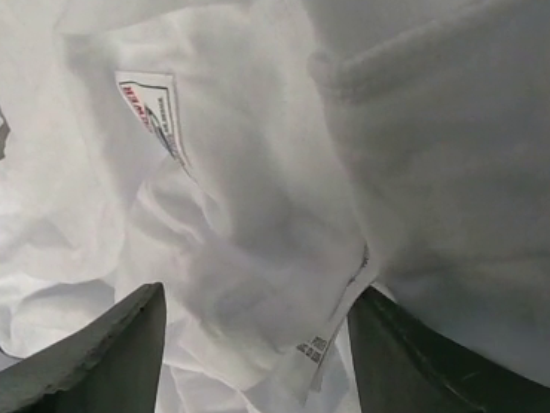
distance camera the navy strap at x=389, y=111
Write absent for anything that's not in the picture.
absent
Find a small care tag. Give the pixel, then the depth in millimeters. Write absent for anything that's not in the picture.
x=318, y=343, 167 mm
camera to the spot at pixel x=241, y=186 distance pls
~158 mm
